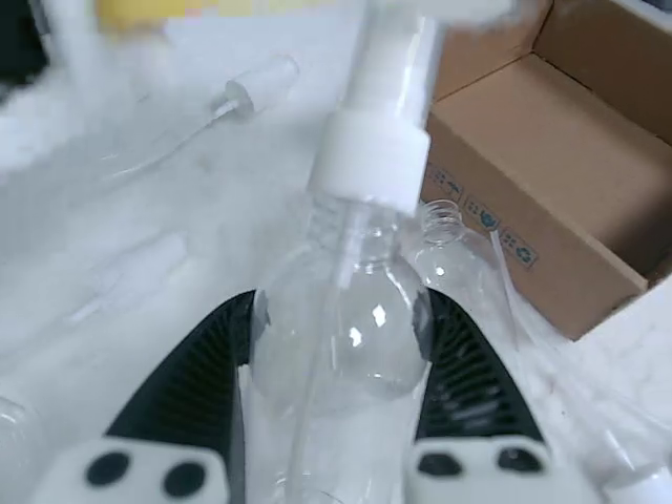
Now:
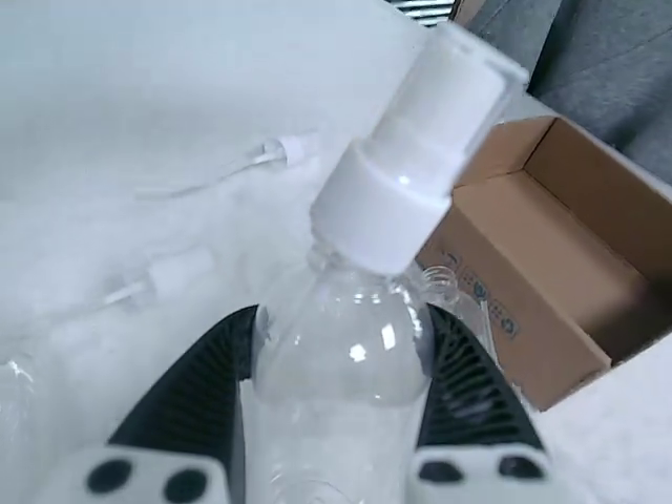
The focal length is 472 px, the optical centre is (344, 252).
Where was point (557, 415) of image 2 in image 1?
[592, 342]
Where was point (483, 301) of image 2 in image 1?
[493, 232]
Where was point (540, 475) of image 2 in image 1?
on the gripper
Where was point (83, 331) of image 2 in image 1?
[60, 350]
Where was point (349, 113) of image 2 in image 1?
[317, 32]
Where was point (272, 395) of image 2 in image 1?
moved
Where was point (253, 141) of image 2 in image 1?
[213, 87]
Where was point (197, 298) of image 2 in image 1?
[176, 290]
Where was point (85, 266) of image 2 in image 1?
[50, 278]
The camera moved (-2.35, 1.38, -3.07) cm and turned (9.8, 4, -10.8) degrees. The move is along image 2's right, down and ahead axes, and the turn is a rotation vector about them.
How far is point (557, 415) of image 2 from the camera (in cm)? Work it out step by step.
Match in image 1: (592, 342)
Lens distortion: small
Corrected for the turn = (592, 342) rotated by (-9.8, -4, 10.8) degrees = (535, 468)
Disparity in y = 468 - 415 = 53 px
Pixels from centre = 468 - 252 = 216 px
Depth = (focal length * move down - pixels from centre * move ahead) / disparity = (472 * 1.38 - 216 * (-3.07)) / 53 = (651.36 - (-663.12)) / 53 = 1314.48 / 53 = 24.8 cm
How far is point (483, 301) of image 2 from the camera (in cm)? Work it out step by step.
Match in image 1: (493, 232)
Lens distortion: small
Corrected for the turn = (493, 232) rotated by (-9.8, -4, 10.8) degrees = (453, 337)
Disparity in y = 337 - 301 = 36 px
Pixels from centre = 337 - 252 = 85 px
Depth = (focal length * move down - pixels from centre * move ahead) / disparity = (472 * 1.38 - 85 * (-3.07)) / 36 = (651.36 - (-260.95)) / 36 = 912.31 / 36 = 25.3 cm
